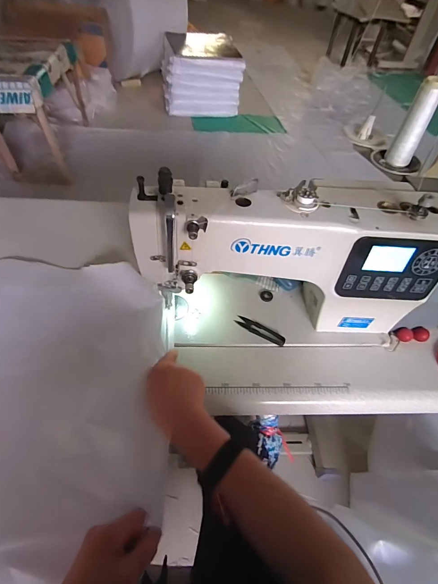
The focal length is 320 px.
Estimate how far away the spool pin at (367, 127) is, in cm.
84.0
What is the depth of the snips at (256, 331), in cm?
59.3
